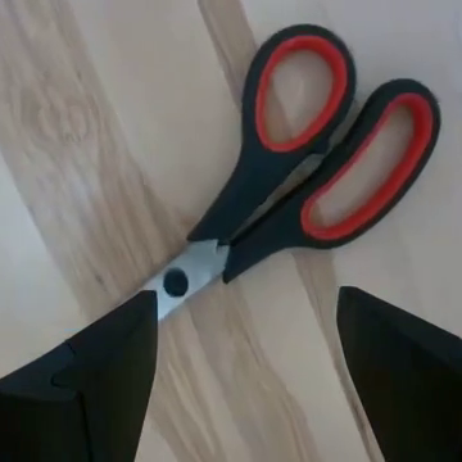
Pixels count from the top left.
Measured from the camera, the red-handled black scissors near (x=223, y=250) is 0.168 meters away.
Seen from the wrist camera, the red-handled black scissors near (x=223, y=250) is offset from the fingertips by 0.005 meters left.
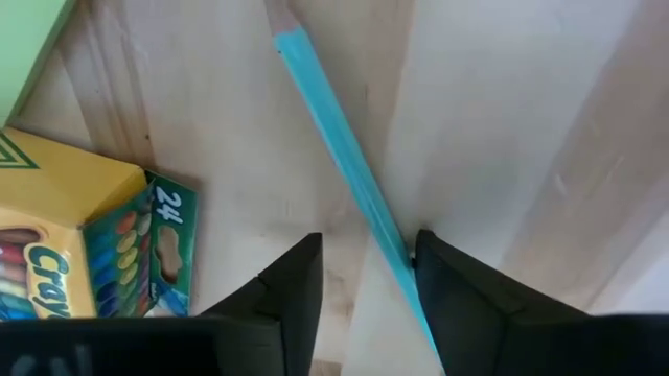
Measured from the camera, the yellow-green crayon box near (x=75, y=193) is 0.085 meters away.
Seen from the wrist camera, the yellow-green crayon box near (x=75, y=193) is offset from the fingertips by 0.077 meters left.
